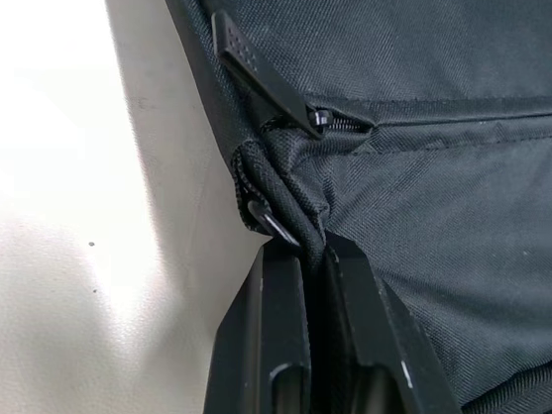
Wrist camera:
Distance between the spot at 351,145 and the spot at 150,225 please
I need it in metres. About 0.059 m
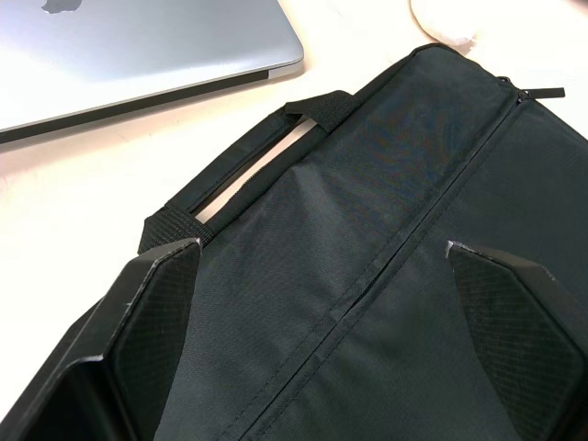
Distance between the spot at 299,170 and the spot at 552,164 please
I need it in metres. About 0.180 m
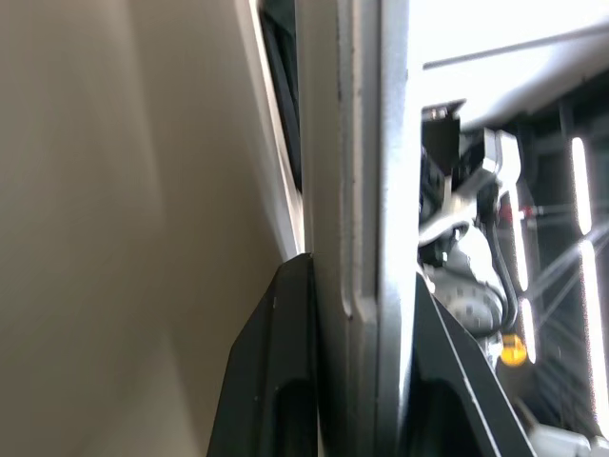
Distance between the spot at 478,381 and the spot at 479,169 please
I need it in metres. About 0.240 m
